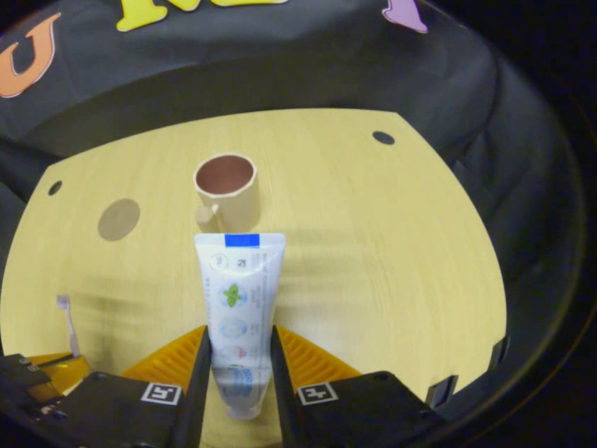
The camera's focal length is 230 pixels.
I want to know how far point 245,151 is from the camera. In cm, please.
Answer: 43.9 cm.
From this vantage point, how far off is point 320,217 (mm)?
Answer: 350 mm.
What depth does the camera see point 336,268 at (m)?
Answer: 0.301 m.
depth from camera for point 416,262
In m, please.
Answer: 0.317 m.
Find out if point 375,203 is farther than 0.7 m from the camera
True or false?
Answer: False.
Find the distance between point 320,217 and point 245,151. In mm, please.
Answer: 227 mm.
